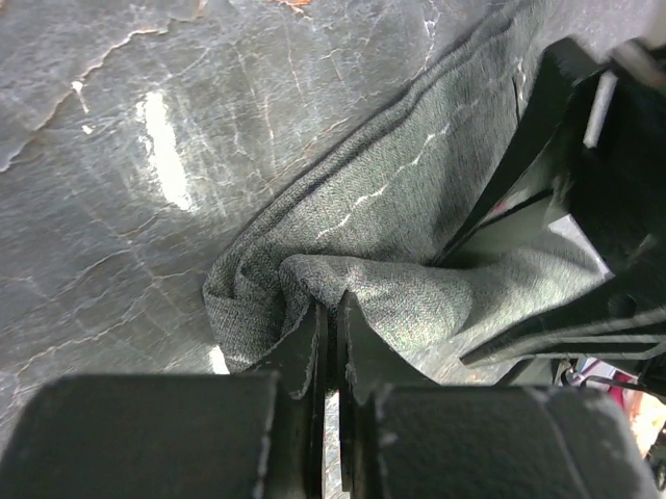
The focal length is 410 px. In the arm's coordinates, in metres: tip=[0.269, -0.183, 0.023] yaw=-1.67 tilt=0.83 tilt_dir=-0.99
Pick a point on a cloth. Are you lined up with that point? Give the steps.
Cloth: at (361, 224)
Spot straight below the gripper: (306, 285)
Error right in the picture ≈ 0.027 m
Error up in the picture ≈ 0.021 m
Picture right, in the arm's axes = (cos(yaw), sin(yaw)) = (cos(-1.67), sin(-1.67)) = (-0.099, -0.995)
Picture up, in the arm's axes = (-sin(yaw), cos(yaw)) = (0.995, -0.099)
Move = error right · picture right + error up · picture up = 0.027 · (-0.099, -0.995) + 0.021 · (0.995, -0.099) = (0.018, -0.029) m
Target = tip + move = (0.269, -0.183) + (0.018, -0.029) = (0.287, -0.212) m
Length of the move = √(0.018² + (-0.029)²) = 0.034 m
Lined up (within 0.02 m)? 0.034 ≥ 0.02, so no
